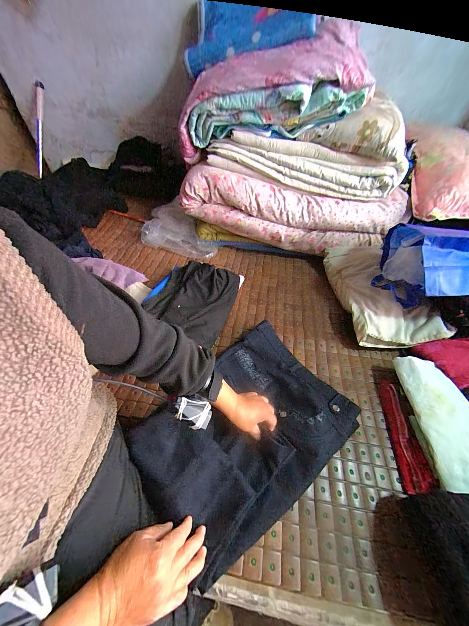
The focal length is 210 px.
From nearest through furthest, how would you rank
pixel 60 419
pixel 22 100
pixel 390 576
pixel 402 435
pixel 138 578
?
pixel 60 419 < pixel 138 578 < pixel 390 576 < pixel 402 435 < pixel 22 100

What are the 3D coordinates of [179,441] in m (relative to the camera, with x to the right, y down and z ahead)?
(-0.108, 0.251, 0.411)

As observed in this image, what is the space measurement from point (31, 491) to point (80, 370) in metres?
0.104

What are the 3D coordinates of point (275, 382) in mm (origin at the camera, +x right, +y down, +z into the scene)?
(104, 177, 534)

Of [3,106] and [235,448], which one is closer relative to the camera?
[235,448]

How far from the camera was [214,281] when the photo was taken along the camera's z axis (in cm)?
70.5

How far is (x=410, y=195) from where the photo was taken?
0.725 m

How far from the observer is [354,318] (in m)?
0.621

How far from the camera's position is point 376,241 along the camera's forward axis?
816 mm

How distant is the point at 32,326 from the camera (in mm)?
146

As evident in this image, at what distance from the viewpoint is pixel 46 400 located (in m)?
0.173

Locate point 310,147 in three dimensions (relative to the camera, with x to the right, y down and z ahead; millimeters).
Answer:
(252, -551, 701)

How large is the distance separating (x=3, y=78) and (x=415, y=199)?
2192 millimetres

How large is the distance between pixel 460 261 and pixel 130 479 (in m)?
0.852

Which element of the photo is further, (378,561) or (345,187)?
(345,187)

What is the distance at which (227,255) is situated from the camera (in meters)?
0.923

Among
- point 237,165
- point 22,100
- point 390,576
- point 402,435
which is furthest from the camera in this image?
point 22,100

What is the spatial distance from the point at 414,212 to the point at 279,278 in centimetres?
49.4

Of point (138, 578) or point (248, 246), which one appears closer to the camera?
point (138, 578)

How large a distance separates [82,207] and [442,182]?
146.8 centimetres

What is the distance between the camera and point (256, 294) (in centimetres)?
78.1

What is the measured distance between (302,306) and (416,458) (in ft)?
1.544

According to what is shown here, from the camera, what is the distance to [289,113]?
23.97 inches
